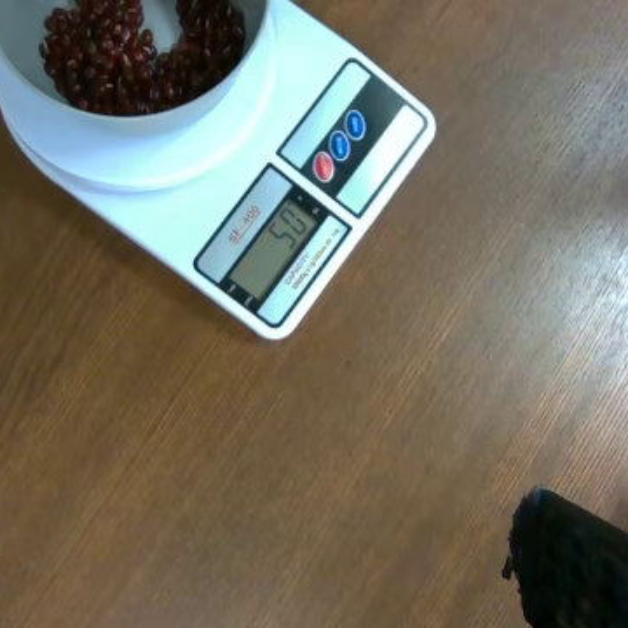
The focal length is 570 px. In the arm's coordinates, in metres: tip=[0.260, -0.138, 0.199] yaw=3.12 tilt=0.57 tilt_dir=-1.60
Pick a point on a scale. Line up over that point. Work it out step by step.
Scale: at (250, 192)
Where the gripper would land: (254, 423)
Error right in the image ~ -0.003 m
Error up in the image ~ 0.118 m
Image right, in the arm's axes = (cos(yaw), sin(yaw)) = (cos(3.12), sin(3.12)) = (-1.000, 0.022)
Image up, in the arm's axes = (-sin(yaw), cos(yaw)) = (-0.022, -1.000)
Move = error right * image right + error up * image up = -0.003 * (-1.000, 0.022) + 0.118 * (-0.022, -1.000) = (0.000, -0.118) m
New position = tip + move = (0.260, -0.138) + (0.000, -0.118) = (0.260, -0.256) m
Length of the move = sqrt(0.000**2 + (-0.118)**2) = 0.118 m
Lined up before moving (within 0.02 m)? 0.118 >= 0.02, so no
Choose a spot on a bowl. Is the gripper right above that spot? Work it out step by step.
Bowl: at (164, 121)
Where the gripper would land: (254, 423)
Error right in the image ~ -0.039 m
Error up in the image ~ 0.131 m
Image right, in the arm's axes = (cos(yaw), sin(yaw)) = (cos(3.12), sin(3.12)) = (-1.000, 0.022)
Image up, in the arm's axes = (-sin(yaw), cos(yaw)) = (-0.022, -1.000)
Move = error right * image right + error up * image up = -0.039 * (-1.000, 0.022) + 0.131 * (-0.022, -1.000) = (0.036, -0.132) m
New position = tip + move = (0.260, -0.138) + (0.036, -0.132) = (0.296, -0.270) m
Length of the move = sqrt(0.036**2 + (-0.132)**2) = 0.137 m
Lined up (within 0.02 m)? 0.137 >= 0.02, so no
